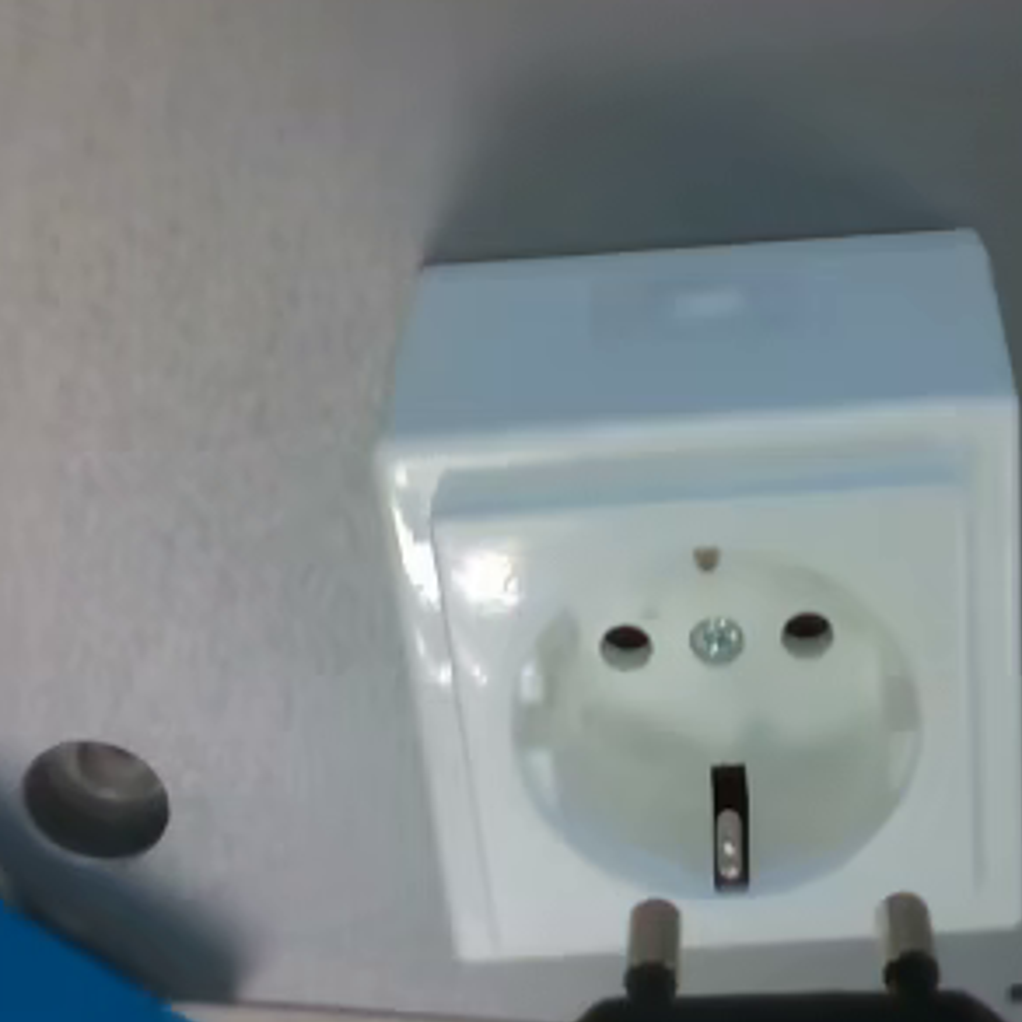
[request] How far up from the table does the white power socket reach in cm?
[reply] 5.1 cm
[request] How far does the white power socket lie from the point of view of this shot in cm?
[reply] 20.2 cm
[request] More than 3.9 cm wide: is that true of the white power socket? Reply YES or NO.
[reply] YES
